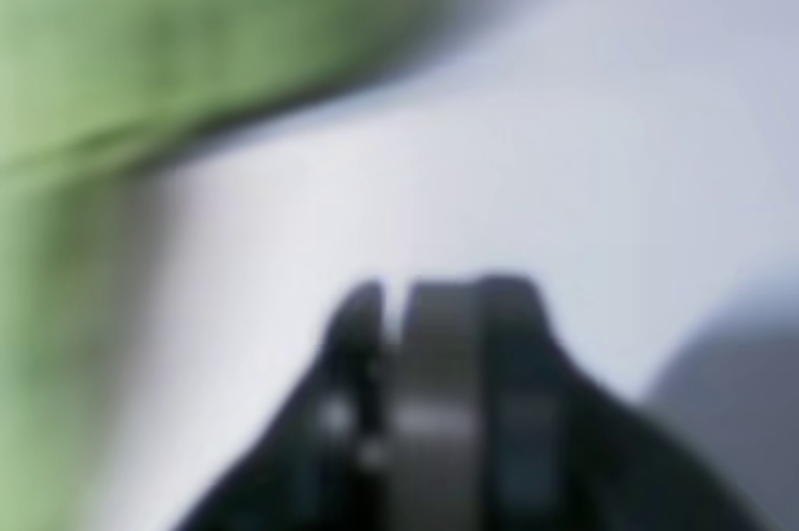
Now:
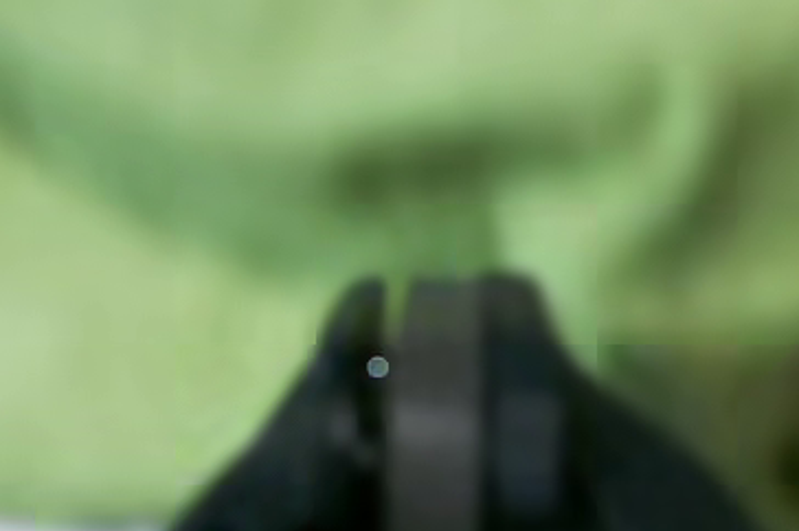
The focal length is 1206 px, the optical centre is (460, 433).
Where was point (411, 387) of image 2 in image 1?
on the gripper
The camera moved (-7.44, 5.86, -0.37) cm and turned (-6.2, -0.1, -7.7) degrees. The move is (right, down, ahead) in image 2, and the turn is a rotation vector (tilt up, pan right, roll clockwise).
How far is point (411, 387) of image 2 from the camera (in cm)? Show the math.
In image 1: it moves with the camera, so can't triangulate
Depth by eye: about 9.0 cm
